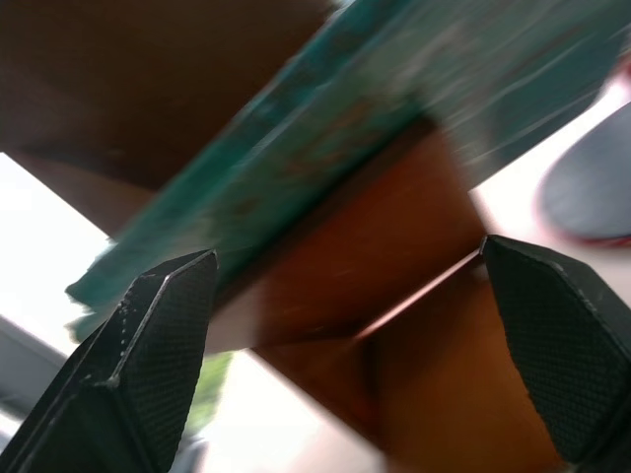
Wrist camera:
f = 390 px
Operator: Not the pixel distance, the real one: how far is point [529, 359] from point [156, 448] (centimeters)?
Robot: Approx. 7.7 centimeters.
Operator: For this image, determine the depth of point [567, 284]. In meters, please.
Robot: Approx. 0.070 meters.
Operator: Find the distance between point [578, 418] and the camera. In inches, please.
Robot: Approx. 2.7 inches.
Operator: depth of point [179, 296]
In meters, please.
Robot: Approx. 0.077 meters.
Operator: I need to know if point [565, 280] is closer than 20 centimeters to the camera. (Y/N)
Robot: Y.
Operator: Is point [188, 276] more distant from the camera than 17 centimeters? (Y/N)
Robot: N.
